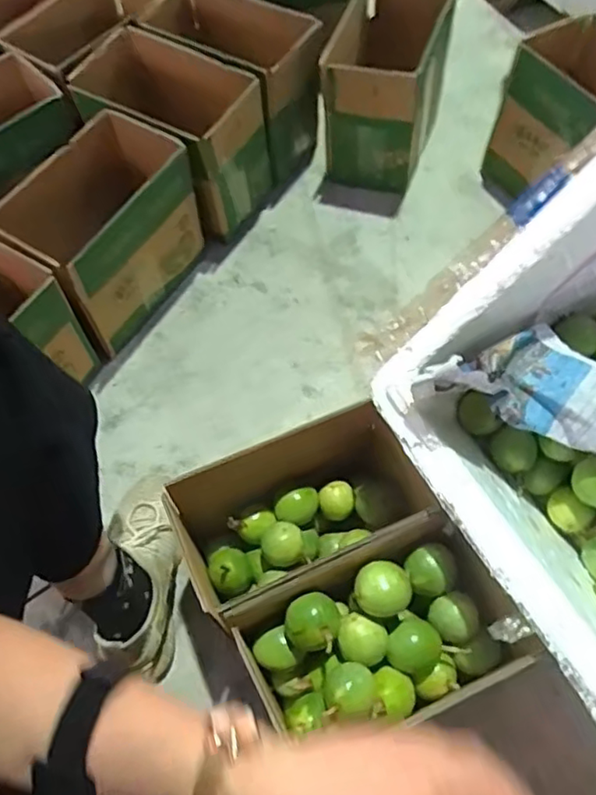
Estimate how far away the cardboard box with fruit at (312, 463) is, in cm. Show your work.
Endpoints: (185, 563), (401, 445)
True size ≈ 26.1 cm
Apparent size = sqrt((401 - 185)^2 + (563 - 445)^2) = 246 px
Focal length ≈ 610 px
Depth = focal length * true size / apparent size = 610 * 26.1 / 246 = 64.7 cm
